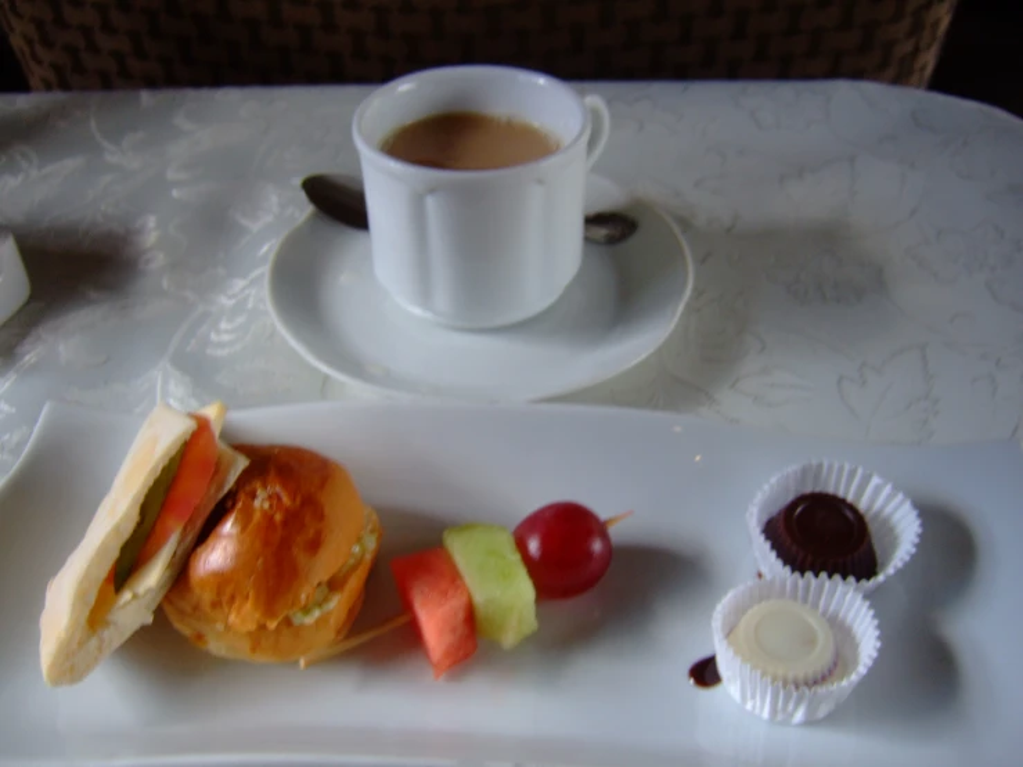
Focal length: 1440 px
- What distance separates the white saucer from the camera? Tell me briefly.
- Approximately 49.0 centimetres.
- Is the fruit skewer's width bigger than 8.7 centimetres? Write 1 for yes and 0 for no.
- 0
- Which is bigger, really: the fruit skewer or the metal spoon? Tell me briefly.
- The metal spoon comes out bigger.
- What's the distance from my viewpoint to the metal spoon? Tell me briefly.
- Depth: 55.0 centimetres.
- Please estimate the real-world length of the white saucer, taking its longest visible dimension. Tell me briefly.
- I make the white saucer about 14.3 centimetres.
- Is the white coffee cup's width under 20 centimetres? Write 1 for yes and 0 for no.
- 1
